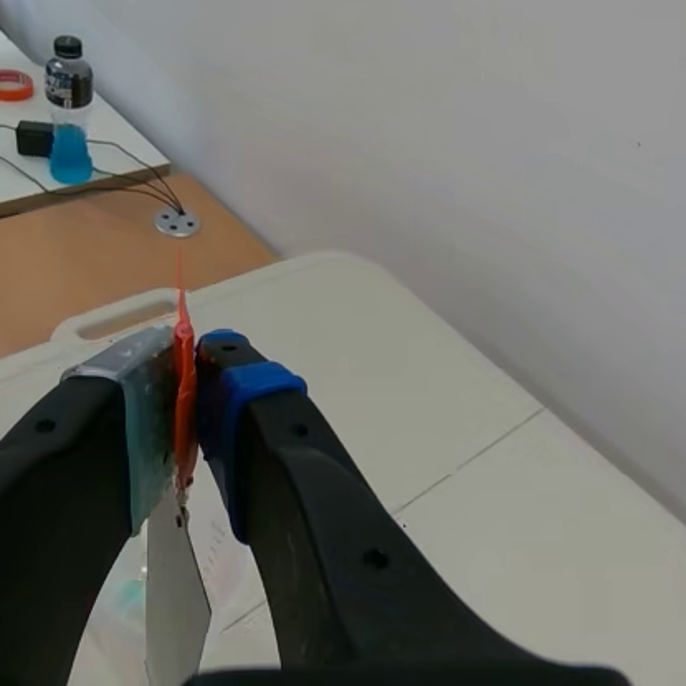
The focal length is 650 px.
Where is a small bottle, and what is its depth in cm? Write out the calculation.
Location: (70, 76)
Endpoints: (69, 37), (69, 184)
Span in pixels = 184 - 37 = 147 px
Real span ≈ 23.6 cm
Depth = focal length * real span / span in pixels = 650 * 23.6 / 147 = 104.4 cm
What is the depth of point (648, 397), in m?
0.65
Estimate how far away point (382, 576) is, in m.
0.06
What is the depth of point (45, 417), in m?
0.09
